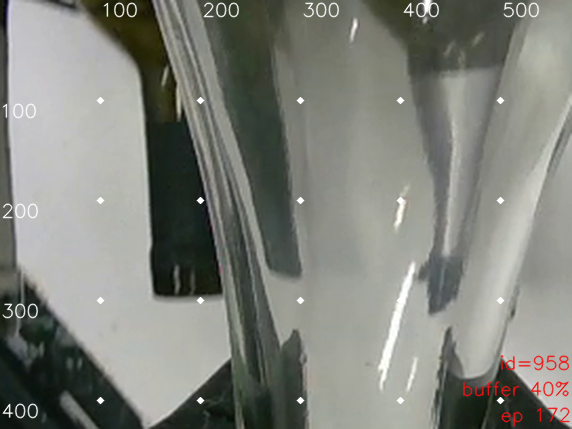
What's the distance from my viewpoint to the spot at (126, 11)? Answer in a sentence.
In camera coordinates, the spot at (126, 11) has a depth of 26.7 cm.

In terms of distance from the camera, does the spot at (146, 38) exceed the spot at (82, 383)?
nope

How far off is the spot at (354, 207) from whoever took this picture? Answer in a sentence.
The spot at (354, 207) sits 10.2 cm from the camera.

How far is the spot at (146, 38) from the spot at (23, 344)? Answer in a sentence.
The Euclidean distance from the spot at (146, 38) to the spot at (23, 344) measures 16.8 cm.

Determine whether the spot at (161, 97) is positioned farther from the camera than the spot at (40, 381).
nope

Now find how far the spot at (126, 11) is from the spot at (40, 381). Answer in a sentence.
The real-world distance between the spot at (40, 381) and the spot at (126, 11) is approximately 17.8 cm.

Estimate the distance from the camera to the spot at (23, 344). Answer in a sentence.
Seen from the camera, the spot at (23, 344) lies at a depth of 37.4 cm.

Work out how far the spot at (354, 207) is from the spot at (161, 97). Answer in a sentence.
Measured in 3D, the distance from the spot at (354, 207) to the spot at (161, 97) is 18.1 cm.

